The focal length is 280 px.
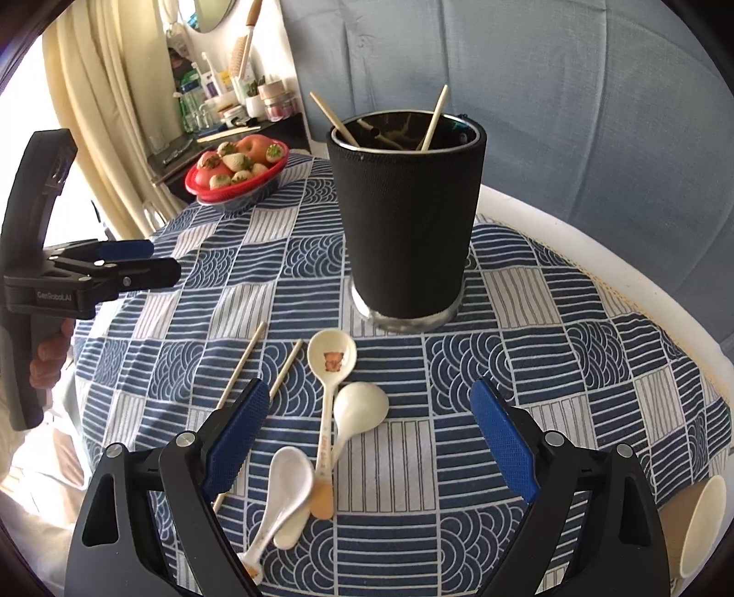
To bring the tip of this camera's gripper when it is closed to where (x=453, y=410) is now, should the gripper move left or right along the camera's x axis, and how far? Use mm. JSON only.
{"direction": "right", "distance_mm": 67}

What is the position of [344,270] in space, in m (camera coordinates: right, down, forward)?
(-0.024, -0.038, 0.307)

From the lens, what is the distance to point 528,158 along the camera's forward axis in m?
0.290

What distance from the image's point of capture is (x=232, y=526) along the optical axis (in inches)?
6.16

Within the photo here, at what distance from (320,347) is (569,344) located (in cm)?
23.7

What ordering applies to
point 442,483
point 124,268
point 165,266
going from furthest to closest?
point 442,483 → point 165,266 → point 124,268

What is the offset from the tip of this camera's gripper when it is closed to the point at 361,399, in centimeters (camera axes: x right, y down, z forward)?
(-0.5, 3.5, 7.7)

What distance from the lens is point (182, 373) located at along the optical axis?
0.813 ft

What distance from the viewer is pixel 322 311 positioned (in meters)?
0.276

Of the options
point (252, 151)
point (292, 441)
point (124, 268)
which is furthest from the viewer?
point (252, 151)

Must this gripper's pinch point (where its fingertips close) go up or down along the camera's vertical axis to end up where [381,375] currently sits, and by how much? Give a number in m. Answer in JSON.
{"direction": "down", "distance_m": 0.022}

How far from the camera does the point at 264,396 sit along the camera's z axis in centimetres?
10.7

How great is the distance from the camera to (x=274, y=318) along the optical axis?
27.7cm

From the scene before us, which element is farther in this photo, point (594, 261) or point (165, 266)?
point (594, 261)

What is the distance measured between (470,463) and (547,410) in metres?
0.081

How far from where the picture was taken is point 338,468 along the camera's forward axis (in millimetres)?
187

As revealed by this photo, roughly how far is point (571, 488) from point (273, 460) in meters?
0.185

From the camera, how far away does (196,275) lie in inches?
13.16

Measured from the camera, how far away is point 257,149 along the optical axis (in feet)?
1.229

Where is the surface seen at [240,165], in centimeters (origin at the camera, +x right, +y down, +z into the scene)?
(-18.7, -20.9, 35.4)

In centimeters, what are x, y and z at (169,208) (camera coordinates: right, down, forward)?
(-76.5, -37.5, 85.6)

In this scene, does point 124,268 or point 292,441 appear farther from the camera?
point 292,441

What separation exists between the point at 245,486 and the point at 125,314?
32.1 centimetres

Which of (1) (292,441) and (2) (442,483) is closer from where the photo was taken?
(2) (442,483)

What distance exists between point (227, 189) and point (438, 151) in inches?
12.82

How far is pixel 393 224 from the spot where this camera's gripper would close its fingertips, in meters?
0.096

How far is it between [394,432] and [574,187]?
35.2 centimetres
